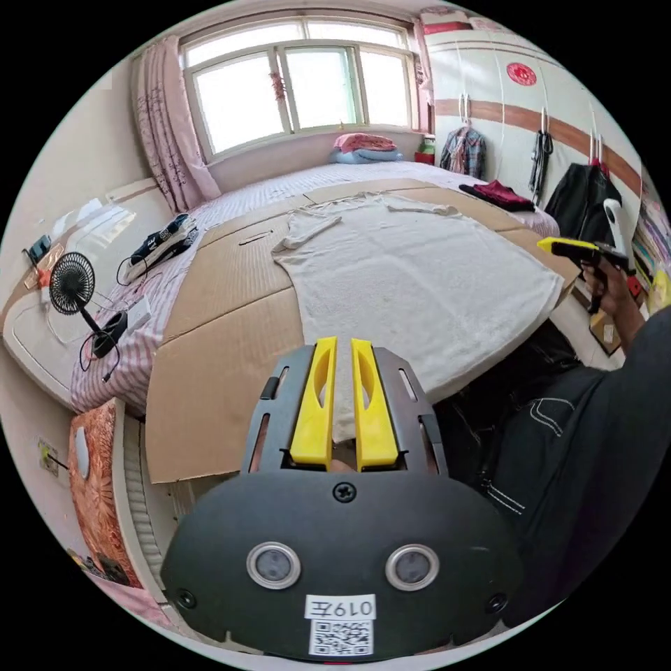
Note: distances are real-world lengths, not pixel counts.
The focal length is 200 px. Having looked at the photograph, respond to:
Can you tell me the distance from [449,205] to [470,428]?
3.044ft

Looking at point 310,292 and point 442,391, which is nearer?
point 442,391

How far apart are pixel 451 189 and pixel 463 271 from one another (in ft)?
4.02

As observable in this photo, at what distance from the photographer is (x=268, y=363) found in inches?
14.42

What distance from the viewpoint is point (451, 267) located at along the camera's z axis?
1.531ft

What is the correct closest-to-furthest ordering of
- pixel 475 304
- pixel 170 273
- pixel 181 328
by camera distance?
pixel 475 304 < pixel 181 328 < pixel 170 273

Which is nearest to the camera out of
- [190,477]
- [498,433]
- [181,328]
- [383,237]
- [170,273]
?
[190,477]

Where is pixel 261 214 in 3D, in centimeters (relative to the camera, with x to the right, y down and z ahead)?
(-48.4, -79.7, 102.3)

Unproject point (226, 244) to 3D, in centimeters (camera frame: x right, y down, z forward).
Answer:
(-56.3, -48.5, 81.4)

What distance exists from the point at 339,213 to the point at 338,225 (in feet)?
0.51

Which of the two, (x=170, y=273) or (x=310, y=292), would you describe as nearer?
(x=310, y=292)

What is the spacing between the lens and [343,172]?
5.699 ft

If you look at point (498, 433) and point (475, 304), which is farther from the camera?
point (475, 304)

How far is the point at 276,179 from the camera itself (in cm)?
216.4

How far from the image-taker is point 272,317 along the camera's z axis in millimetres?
439

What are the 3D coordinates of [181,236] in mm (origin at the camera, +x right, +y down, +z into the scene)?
(-1067, -711, 956)

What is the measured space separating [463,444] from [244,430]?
40.3cm

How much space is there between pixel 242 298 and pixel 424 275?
493mm

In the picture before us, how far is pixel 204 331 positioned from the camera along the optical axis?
45.0 centimetres

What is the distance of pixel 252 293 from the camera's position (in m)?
0.51

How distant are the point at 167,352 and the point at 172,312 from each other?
20.6 centimetres

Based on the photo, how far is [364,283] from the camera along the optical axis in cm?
45.8

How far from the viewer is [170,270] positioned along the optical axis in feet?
2.75
